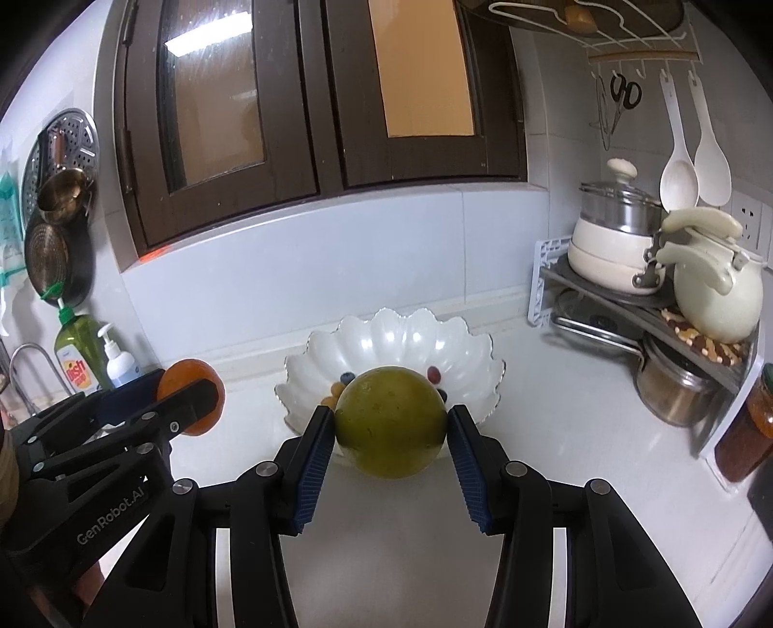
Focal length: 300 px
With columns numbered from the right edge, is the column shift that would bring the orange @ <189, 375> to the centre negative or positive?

negative

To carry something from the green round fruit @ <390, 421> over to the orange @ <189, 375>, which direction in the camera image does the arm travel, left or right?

left

